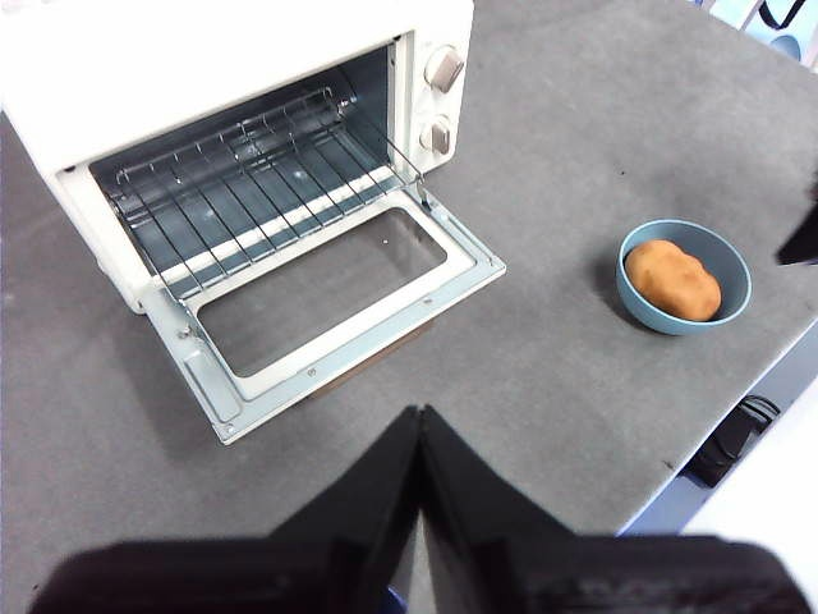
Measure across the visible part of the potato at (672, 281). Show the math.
Real size ≈ 6.0 cm
Edge pixels: (656, 306), (690, 256)
Size in pixels = √((690 − 656)² + (306 − 256)²) = 60 px
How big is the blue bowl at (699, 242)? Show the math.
Real size ≈ 12.2 cm
Edge pixels: (616, 276), (749, 276)
Size in pixels = 749 − 616 = 133 px
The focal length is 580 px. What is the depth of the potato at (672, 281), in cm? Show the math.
Distance = focal length × real size ÷ size in pixels = 580 × 6.0 ÷ 60 = 58.0 cm
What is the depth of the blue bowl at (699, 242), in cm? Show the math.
Distance = focal length × real size ÷ size in pixels = 580 × 12.2 ÷ 133 = 53.2 cm
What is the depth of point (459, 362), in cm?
54.0
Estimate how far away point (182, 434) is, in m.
0.489
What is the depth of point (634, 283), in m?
0.556
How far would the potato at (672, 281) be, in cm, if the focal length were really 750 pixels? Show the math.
Distance = focal length × real size ÷ size in pixels = 750 × 6.0 ÷ 60 = 75.0 cm
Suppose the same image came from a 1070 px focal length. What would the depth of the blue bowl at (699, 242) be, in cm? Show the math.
Distance = focal length × real size ÷ size in pixels = 1070 × 12.2 ÷ 133 = 98.2 cm
